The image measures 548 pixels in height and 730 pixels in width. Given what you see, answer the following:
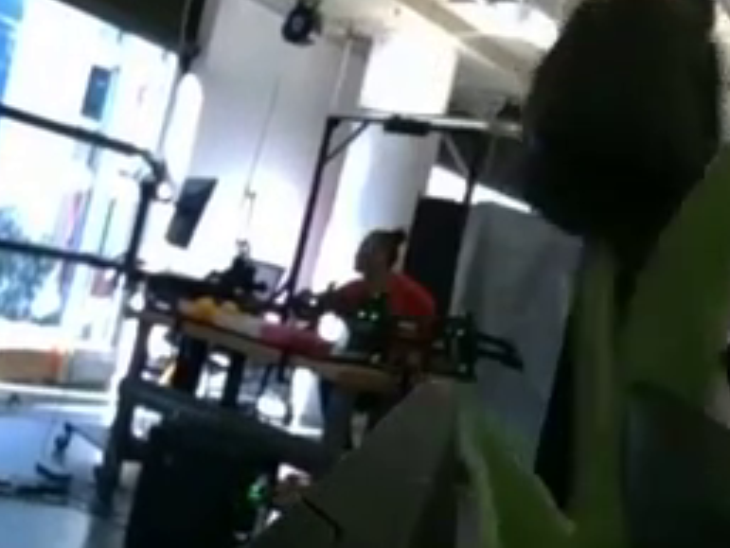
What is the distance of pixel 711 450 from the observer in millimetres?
82

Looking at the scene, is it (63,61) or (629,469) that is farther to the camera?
(63,61)

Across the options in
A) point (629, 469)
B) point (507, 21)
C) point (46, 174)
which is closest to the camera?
point (629, 469)

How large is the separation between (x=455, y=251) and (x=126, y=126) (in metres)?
2.293

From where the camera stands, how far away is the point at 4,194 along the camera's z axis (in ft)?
16.369

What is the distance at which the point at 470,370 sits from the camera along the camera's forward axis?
13.476 ft

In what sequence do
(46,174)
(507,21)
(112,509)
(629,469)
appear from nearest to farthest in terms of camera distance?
(629,469), (112,509), (507,21), (46,174)

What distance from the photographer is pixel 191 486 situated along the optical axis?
3.296 meters

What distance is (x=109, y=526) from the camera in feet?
11.627

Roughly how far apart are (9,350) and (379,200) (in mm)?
2065

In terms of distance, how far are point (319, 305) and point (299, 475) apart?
2.187 ft

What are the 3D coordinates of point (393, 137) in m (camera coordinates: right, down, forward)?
(0.153, -0.666, 4.537)

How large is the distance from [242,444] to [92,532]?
670mm

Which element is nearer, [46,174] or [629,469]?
[629,469]

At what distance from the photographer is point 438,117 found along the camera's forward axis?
454.1 cm

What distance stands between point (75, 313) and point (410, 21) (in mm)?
2449

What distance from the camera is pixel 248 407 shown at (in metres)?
3.677

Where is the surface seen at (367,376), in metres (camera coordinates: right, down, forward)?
(0.022, 0.370, 3.382)

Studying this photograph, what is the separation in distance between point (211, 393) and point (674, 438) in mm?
3725

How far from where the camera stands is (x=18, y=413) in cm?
481.1

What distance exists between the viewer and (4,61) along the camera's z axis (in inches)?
196.08

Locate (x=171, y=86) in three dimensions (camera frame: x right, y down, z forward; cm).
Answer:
(-107.2, -106.4, 540.2)

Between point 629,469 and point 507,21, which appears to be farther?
point 507,21
